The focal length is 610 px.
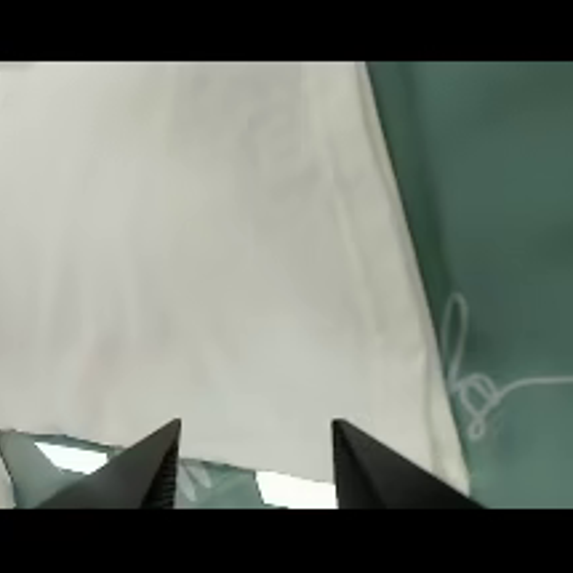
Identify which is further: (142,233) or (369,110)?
(142,233)

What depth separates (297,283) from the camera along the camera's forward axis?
200mm

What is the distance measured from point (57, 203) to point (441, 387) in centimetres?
19.8

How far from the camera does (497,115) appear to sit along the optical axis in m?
0.145

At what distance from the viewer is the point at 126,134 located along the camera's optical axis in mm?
236

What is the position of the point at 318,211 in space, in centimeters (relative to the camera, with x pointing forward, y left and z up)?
(18.6, -1.0, 2.2)

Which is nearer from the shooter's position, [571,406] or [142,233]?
[571,406]

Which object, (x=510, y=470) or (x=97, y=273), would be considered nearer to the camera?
(x=510, y=470)

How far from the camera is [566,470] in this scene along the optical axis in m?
0.159

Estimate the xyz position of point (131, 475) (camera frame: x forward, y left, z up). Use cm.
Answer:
(14.2, 3.7, -4.5)

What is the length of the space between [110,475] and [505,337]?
10.4 centimetres

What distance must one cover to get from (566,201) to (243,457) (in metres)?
0.160

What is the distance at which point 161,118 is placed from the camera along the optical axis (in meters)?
0.220

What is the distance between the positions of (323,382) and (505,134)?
9.7 cm

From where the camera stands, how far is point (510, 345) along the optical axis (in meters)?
0.158

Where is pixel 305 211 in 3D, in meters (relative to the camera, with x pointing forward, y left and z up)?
(0.189, -0.006, 0.023)

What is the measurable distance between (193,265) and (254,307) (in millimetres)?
33

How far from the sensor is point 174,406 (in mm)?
270

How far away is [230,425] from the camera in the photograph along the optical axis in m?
0.246

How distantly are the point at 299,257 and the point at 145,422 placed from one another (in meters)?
0.142

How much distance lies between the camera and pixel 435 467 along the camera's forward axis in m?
0.185
